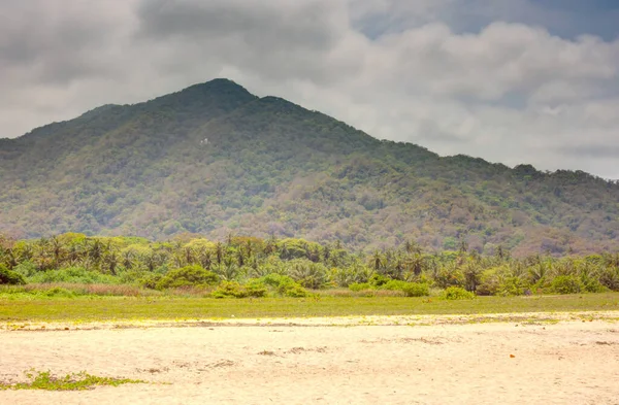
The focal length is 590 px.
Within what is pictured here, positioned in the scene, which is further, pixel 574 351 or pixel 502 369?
pixel 574 351

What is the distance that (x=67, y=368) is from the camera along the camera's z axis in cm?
2058

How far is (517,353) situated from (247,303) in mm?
37337

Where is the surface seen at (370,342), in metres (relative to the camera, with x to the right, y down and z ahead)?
(2.92, 6.67, 28.08)

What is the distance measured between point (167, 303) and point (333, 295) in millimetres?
27549

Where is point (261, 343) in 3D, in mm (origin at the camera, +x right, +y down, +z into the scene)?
(-2220, 6541, 27328)

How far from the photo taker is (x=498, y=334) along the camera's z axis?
3166 centimetres

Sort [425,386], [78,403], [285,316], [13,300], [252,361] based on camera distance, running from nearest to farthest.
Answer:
[78,403], [425,386], [252,361], [285,316], [13,300]

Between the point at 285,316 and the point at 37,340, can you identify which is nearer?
the point at 37,340

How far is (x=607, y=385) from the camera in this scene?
65.7ft

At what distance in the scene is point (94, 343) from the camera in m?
25.4

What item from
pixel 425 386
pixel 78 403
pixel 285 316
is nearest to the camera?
pixel 78 403

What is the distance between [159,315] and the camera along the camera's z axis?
4238 centimetres

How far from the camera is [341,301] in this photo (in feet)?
217

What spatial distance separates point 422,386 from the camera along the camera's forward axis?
1972cm

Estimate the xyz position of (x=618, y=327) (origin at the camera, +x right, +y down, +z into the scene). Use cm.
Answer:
(1882, 760, 3597)

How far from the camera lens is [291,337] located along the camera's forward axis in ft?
97.1

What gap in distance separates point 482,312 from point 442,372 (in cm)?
2773

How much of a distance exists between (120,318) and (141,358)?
677 inches

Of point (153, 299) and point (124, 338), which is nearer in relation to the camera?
point (124, 338)

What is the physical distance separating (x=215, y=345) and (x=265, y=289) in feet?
166

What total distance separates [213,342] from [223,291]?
155 ft

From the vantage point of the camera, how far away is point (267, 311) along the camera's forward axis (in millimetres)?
48281
